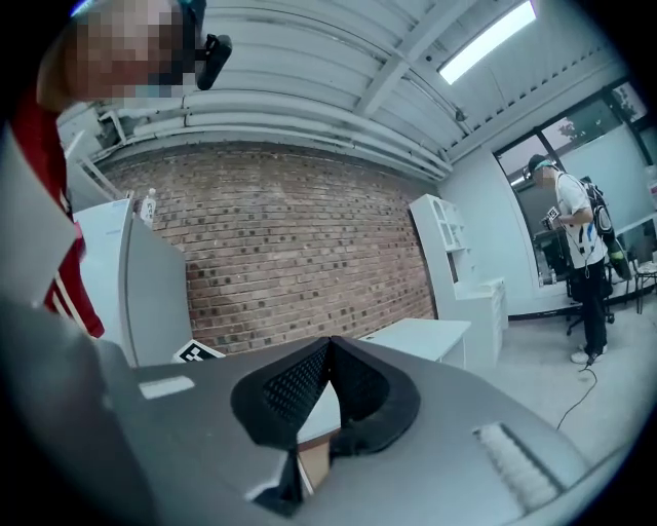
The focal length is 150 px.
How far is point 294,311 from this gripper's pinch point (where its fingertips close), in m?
0.911

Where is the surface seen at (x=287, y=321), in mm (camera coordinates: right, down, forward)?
(-262, 377, 919)

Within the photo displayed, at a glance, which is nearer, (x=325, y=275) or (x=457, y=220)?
(x=325, y=275)

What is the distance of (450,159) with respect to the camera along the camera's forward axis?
181.8cm

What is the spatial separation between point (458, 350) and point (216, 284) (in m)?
1.622

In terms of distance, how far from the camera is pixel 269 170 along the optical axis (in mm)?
1103

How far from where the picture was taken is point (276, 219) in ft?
3.410

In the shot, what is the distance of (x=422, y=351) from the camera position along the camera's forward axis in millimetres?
665

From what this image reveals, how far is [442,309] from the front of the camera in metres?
1.380

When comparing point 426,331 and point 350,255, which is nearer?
point 426,331

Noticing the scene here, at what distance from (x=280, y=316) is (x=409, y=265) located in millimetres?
1279

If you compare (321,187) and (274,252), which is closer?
(274,252)

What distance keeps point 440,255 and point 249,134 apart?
2135 mm

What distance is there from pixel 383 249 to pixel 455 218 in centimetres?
127.7

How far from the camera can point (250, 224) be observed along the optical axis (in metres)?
0.960

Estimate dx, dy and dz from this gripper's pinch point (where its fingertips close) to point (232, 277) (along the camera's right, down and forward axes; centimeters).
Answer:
(-58.2, 4.9, 73.9)

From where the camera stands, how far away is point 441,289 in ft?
4.533

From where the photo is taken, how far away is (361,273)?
1.217m

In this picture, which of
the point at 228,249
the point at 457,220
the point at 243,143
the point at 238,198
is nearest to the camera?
the point at 228,249

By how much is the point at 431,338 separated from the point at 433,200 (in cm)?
142.1

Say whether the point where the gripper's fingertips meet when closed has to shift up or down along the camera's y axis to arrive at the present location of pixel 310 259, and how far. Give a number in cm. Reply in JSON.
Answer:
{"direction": "up", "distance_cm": 6.5}

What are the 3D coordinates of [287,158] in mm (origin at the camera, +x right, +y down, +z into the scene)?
(-368, -905, 1197)

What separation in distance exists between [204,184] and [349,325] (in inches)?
58.35

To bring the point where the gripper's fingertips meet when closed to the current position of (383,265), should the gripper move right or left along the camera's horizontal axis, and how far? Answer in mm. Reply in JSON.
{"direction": "right", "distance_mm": 484}

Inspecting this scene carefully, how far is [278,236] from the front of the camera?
40.10 inches

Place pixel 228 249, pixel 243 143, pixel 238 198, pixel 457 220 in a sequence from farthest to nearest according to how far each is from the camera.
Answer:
pixel 457 220, pixel 243 143, pixel 238 198, pixel 228 249

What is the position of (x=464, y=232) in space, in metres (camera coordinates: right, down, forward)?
(1.948, -0.412, 1.800)
